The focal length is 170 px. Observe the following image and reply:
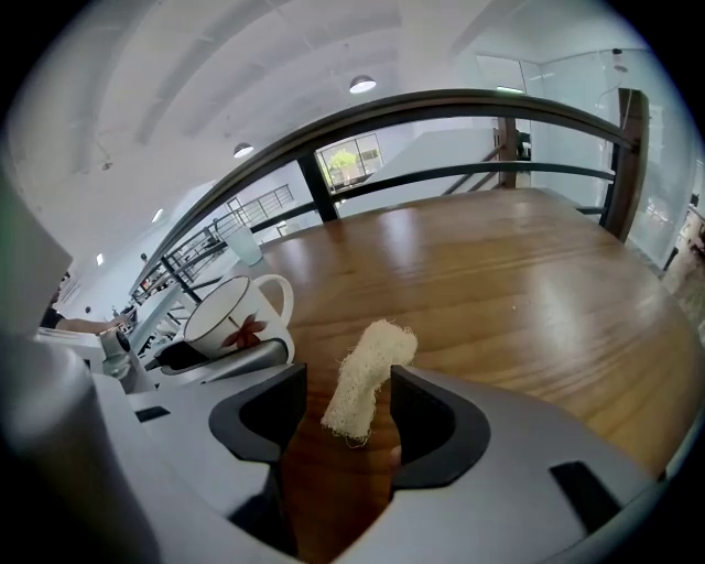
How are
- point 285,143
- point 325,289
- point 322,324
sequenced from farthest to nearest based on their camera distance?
point 285,143, point 325,289, point 322,324

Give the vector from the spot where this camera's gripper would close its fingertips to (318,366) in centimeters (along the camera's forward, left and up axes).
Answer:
(4.7, 2.3, -2.8)

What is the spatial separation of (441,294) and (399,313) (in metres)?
0.052

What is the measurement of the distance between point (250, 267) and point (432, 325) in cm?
46.5

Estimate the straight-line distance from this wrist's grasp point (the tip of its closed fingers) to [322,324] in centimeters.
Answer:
9.1

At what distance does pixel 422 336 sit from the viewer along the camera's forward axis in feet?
0.469

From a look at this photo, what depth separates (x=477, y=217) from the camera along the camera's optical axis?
0.263 metres

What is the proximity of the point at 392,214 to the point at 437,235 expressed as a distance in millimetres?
152

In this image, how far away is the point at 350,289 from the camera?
8.83 inches

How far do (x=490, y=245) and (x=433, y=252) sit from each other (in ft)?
0.297

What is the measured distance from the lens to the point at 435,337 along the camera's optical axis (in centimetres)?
13.7

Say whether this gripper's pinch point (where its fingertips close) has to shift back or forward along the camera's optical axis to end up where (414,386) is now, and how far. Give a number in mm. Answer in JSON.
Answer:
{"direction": "back", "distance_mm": 42}

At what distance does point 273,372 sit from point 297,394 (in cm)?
1.8

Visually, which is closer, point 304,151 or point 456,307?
point 456,307

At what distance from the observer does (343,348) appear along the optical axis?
0.528ft

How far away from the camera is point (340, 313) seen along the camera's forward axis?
197mm

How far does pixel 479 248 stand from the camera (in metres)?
0.202

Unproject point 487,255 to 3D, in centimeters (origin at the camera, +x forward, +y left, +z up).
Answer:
(18.8, -18.8, 4.0)

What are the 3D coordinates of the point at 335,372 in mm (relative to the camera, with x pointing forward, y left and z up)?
(144, 13, -82)

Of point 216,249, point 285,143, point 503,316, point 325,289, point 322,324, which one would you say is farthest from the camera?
point 216,249

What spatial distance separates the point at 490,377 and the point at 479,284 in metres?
0.103

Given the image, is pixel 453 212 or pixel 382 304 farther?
pixel 453 212

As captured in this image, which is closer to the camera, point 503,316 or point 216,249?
point 503,316

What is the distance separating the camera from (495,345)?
0.110 m

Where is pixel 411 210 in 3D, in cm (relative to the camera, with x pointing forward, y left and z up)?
(35.5, -14.4, 16.9)

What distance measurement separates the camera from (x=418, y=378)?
0.228 feet

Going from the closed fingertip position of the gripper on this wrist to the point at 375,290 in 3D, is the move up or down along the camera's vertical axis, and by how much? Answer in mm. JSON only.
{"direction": "up", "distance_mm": 45}
